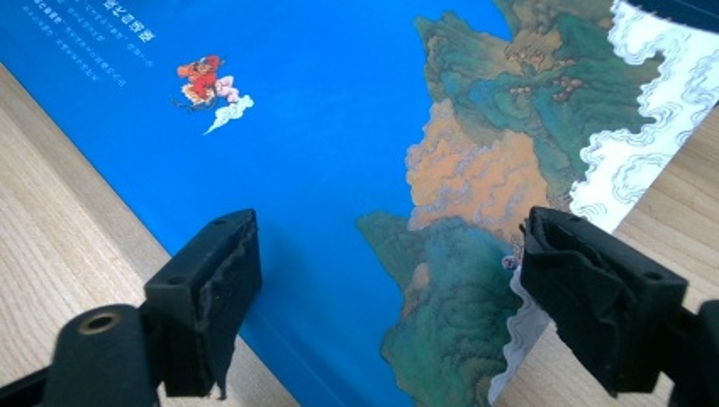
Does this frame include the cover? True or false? true
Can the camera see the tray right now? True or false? false
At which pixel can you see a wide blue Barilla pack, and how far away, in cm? can't see any wide blue Barilla pack
